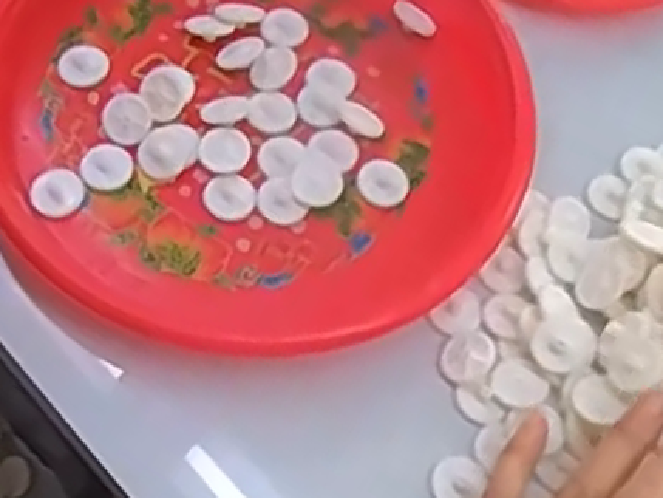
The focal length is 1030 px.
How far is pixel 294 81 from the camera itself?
465 millimetres

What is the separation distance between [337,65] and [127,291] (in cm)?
14.7

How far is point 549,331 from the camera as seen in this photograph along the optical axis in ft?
1.36

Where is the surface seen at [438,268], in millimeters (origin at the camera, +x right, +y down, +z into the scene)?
(42, 8, 417)

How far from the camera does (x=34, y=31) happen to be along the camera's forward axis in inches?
17.86

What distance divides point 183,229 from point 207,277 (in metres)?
0.02

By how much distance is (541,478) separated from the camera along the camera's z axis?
402 millimetres

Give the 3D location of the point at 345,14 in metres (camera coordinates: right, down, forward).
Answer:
(0.007, -0.112, 0.492)

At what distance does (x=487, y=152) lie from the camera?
0.45 m

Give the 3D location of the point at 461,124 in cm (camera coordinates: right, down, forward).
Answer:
(5.7, -5.5, 45.9)

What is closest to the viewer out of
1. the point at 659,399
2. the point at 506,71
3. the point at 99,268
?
the point at 659,399

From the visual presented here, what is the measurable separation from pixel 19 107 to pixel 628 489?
0.28 meters

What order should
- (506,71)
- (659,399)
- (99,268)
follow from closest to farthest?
(659,399)
(99,268)
(506,71)

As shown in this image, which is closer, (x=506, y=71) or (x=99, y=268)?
(x=99, y=268)

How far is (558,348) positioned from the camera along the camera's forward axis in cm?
41.1

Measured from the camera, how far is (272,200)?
440 millimetres

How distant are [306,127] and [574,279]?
13.1cm

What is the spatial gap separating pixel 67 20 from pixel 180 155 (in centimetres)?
8.9

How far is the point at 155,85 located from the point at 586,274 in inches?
7.91

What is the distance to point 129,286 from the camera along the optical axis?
418 millimetres

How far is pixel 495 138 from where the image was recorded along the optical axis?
447 mm

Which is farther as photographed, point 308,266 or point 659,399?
point 308,266

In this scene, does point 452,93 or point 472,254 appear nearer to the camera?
point 472,254
